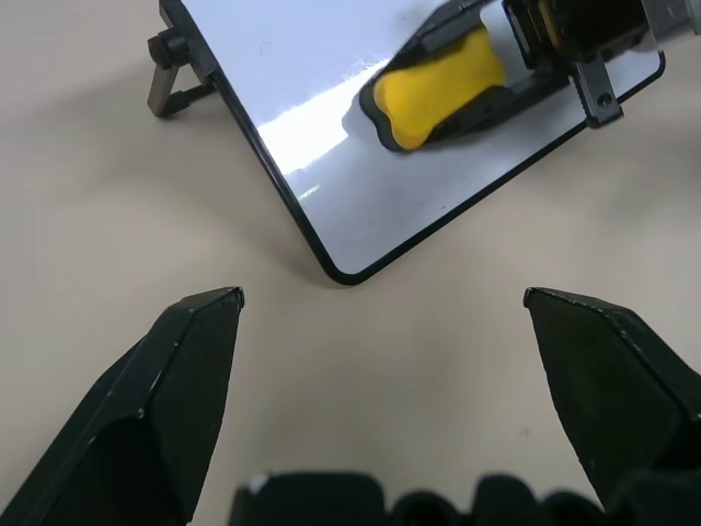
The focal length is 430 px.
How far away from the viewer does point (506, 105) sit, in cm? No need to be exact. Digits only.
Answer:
19
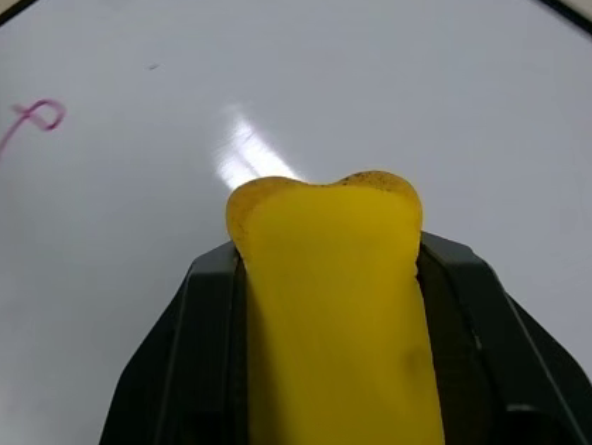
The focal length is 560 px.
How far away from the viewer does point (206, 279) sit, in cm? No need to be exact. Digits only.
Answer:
8
